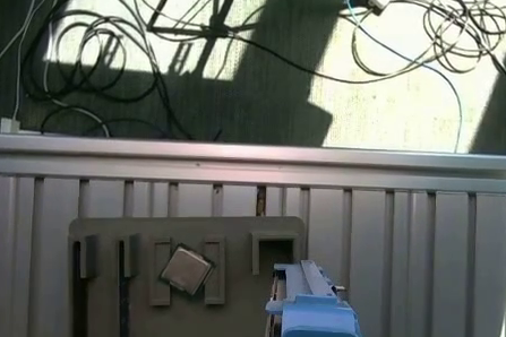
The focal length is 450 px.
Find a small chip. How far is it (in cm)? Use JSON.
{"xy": [186, 270], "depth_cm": 38.6}
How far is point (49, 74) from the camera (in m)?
1.23
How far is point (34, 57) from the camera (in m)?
1.23
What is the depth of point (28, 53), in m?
1.23
